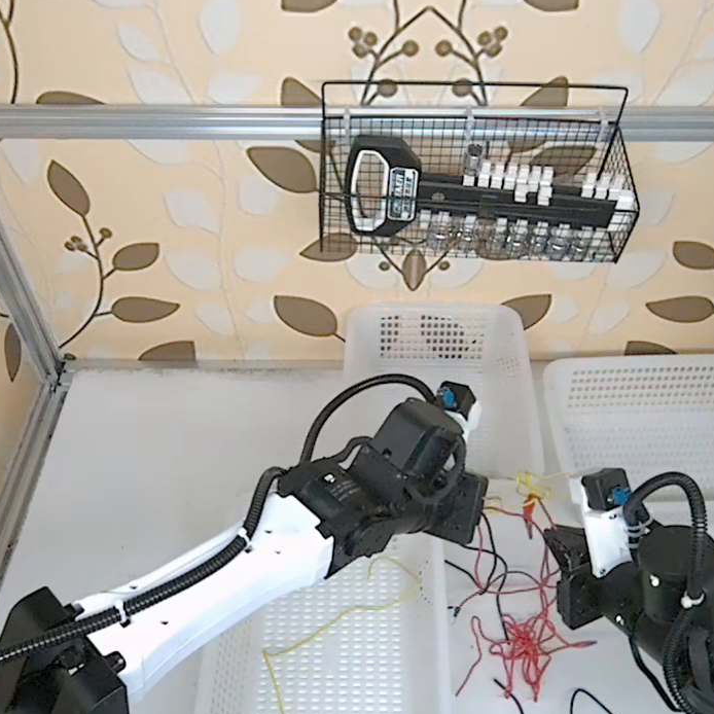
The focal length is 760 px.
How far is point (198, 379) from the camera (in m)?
1.224
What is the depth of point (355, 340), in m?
1.119
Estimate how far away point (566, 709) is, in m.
0.853
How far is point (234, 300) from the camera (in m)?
1.167
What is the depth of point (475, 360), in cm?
121.0
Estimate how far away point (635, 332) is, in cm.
120.3
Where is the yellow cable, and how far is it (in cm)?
(398, 601), 94.9 cm
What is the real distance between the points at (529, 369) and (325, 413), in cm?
44.5
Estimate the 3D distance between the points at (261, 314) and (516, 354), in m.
0.400
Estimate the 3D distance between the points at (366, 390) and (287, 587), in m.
0.265
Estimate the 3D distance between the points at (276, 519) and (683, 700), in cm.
33.4
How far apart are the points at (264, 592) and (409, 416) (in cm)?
18.1
